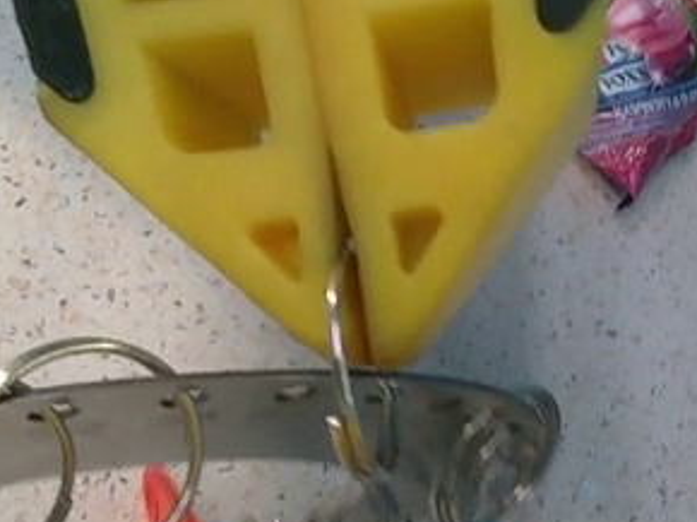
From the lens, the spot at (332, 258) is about 88 mm away.
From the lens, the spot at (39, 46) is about 85 mm away.
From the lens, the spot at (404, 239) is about 87 mm away.
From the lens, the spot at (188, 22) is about 82 mm away.
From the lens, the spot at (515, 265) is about 353 mm away.
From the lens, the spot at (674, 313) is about 378 mm away.
